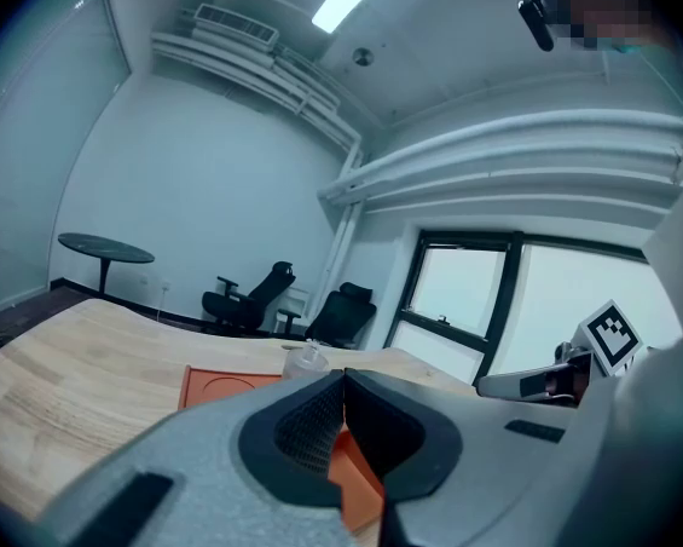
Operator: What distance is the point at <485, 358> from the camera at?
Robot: approx. 1039 millimeters
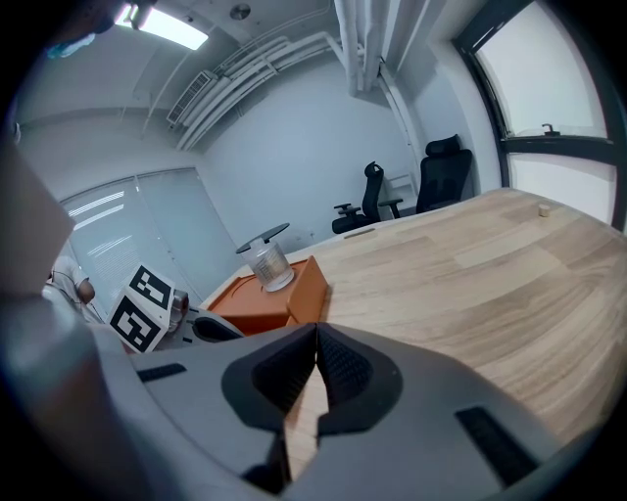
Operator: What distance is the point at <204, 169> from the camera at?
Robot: approx. 2091 millimeters
